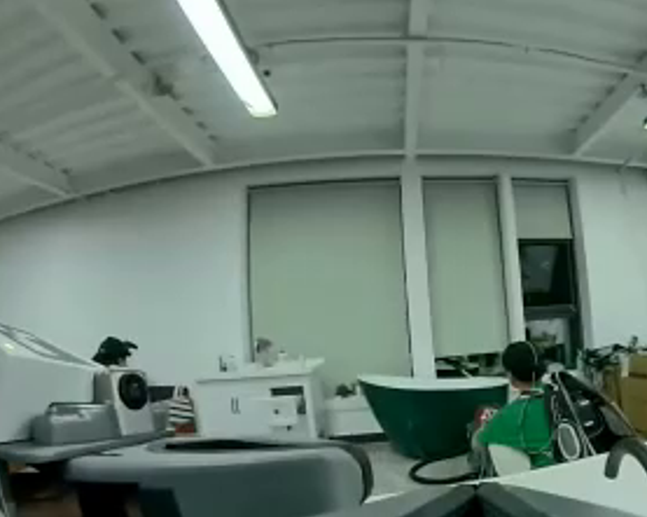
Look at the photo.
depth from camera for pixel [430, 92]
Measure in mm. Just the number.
2851
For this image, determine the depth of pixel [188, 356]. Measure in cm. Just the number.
384.5
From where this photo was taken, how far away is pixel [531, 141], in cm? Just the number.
320.3
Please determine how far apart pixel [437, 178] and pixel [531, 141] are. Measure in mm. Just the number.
1089
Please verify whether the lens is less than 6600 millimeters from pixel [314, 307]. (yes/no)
Yes
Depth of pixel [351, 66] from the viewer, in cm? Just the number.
265.6
